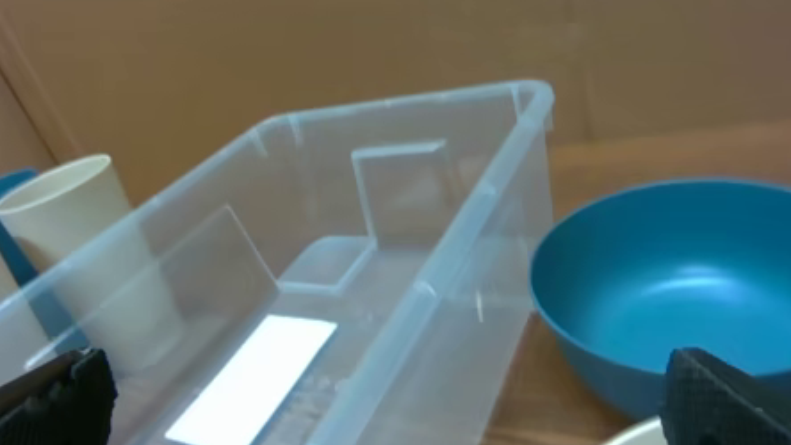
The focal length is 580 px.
the blue bowl at pixel x=731, y=267 offset left or right of the gripper - right 8.5 in
jaw tips to the blue bowl at pixel x=731, y=267 forward along the approach axis - 9.0 in
